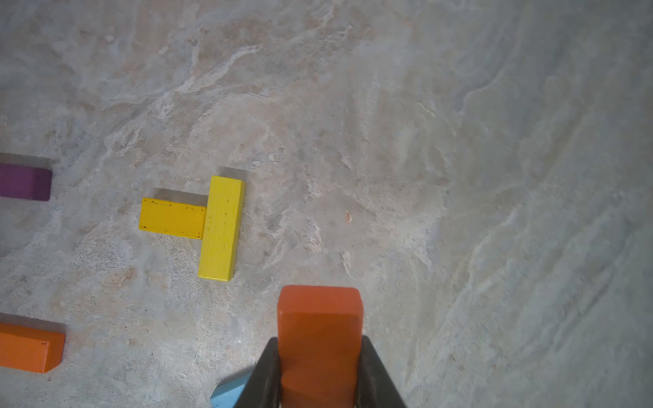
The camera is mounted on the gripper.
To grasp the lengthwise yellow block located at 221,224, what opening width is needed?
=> 3 cm
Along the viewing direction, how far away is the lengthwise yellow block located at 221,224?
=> 21 cm
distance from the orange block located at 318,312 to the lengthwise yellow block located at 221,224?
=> 17 cm
